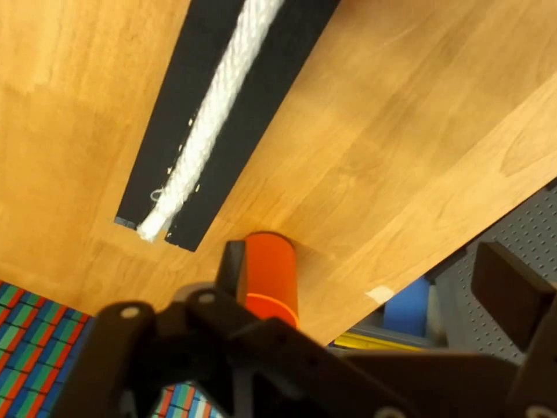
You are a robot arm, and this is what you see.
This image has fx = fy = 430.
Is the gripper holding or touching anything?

Possibly the orange cylindrical object; contact isn't clear

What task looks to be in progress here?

The gripper seems to be picking up or placing an orange object on a wooden table, though one frame doesn't settle which.

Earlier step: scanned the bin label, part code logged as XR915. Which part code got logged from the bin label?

The logged part code was XR915.

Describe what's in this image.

A wrist or gripper camera looks down at a wooden surface with a white rope lying on a black strip, an orange cylindrical object by the dark gripper, and a colorful checked pattern in the lower left corner.

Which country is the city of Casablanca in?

Morocco

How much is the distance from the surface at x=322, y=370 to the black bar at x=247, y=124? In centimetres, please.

That's roughly 20.8 centimeters.

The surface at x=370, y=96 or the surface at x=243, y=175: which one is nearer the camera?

I'd say the surface at x=370, y=96.

